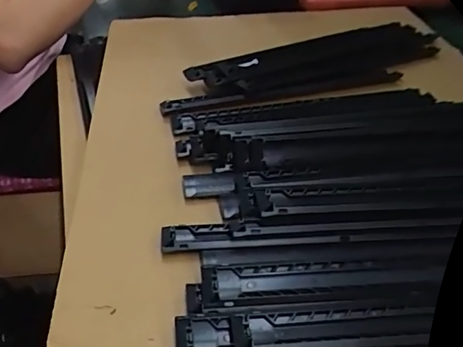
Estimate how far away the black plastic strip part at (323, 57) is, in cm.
52.3
